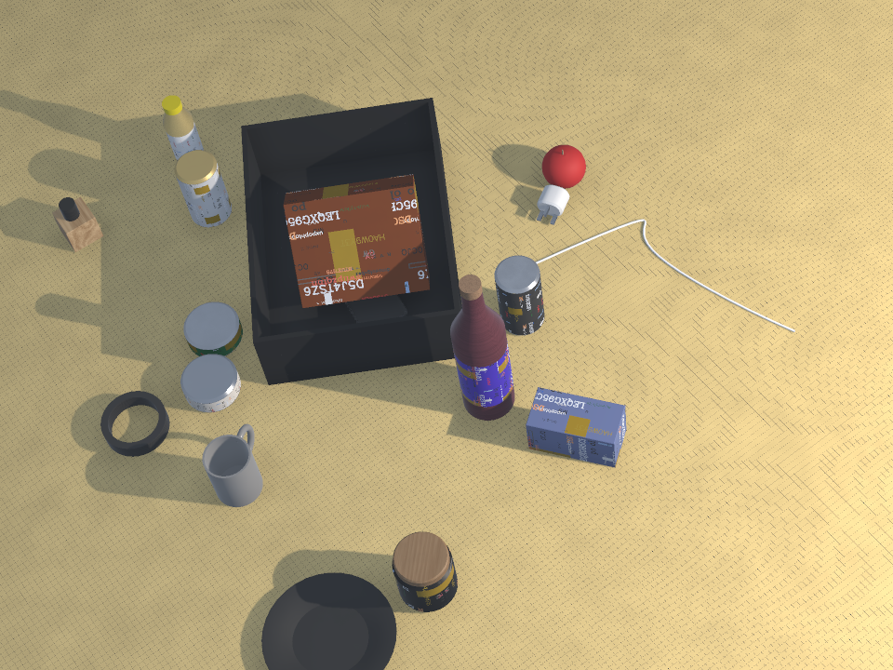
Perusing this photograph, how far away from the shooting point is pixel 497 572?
2501 millimetres

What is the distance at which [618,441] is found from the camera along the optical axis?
2.540 m

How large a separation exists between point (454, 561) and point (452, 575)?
0.076m

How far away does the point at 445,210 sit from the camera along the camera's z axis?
2.687 meters

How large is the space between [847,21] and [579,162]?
53.3 centimetres

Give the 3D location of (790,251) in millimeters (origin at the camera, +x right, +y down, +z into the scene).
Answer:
(516, -125, 2729)

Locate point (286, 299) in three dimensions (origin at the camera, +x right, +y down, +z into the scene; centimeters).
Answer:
(-24.4, -5.5, 277.5)

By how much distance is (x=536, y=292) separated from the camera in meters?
2.620

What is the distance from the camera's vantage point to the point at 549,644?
2438mm

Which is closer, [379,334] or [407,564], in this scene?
[407,564]

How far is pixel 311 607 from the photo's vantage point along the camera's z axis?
2.497 metres

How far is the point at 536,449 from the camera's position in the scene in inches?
102.09

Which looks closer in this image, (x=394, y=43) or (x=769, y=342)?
(x=769, y=342)

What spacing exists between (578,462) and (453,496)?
18.3cm

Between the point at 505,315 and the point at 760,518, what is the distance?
1.556ft

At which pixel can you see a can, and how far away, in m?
[203,188], 2.777 m

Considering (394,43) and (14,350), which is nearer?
(14,350)

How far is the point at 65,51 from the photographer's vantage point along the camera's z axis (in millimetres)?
3096
